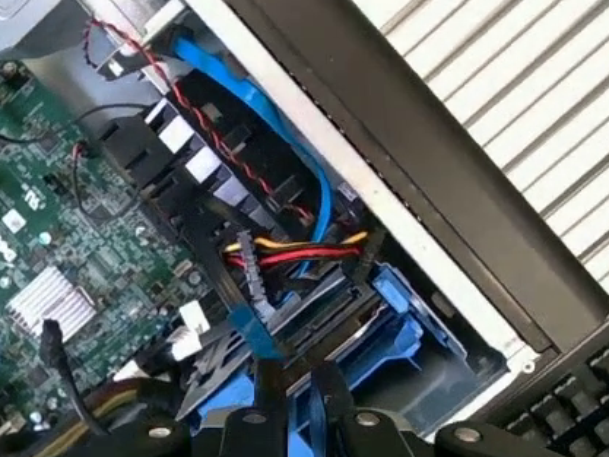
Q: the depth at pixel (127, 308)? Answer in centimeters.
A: Its depth is about 37.7 centimeters.
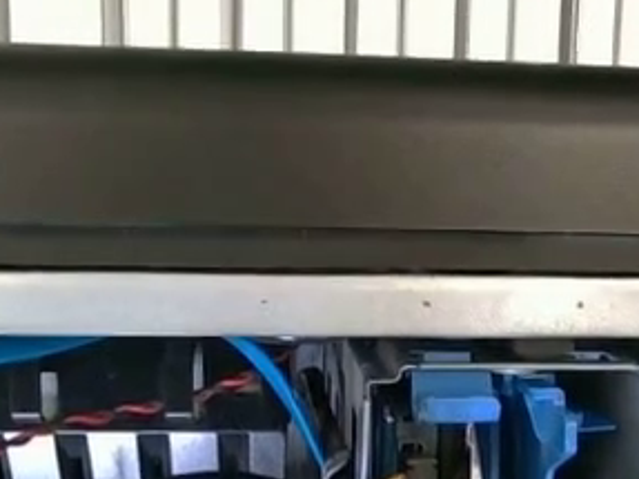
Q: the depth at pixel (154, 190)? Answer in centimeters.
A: Its depth is about 14.9 centimeters.
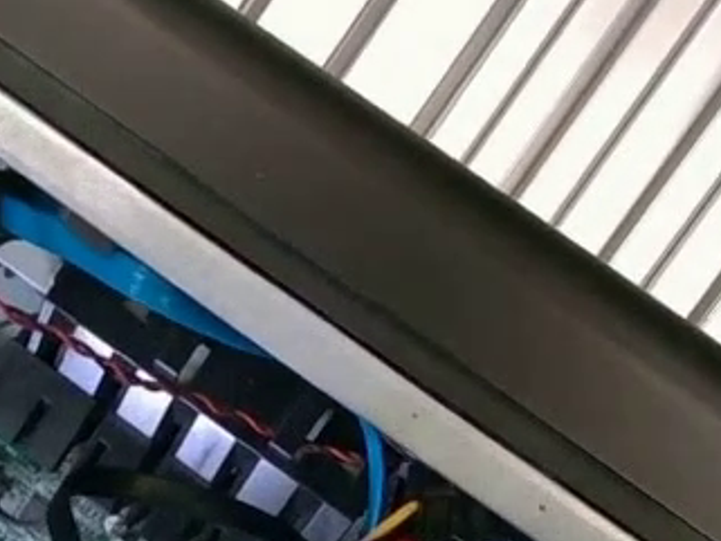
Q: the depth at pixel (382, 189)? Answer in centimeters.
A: Its depth is about 16.2 centimeters.
